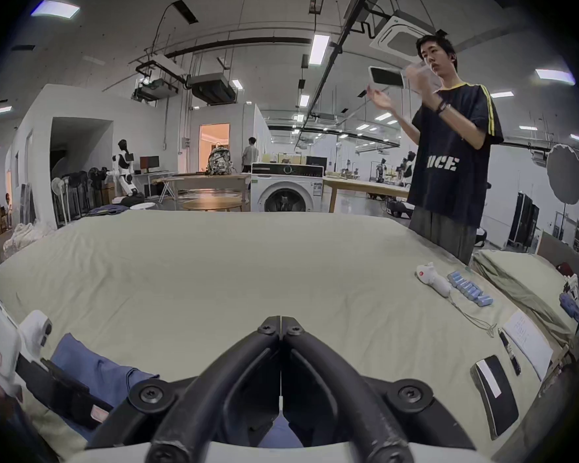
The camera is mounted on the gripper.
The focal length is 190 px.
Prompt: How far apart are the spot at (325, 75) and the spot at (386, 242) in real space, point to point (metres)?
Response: 5.61

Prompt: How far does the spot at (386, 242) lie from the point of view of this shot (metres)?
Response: 0.68

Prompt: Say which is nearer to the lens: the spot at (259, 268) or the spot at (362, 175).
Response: spot at (259, 268)

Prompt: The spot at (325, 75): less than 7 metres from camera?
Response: Yes

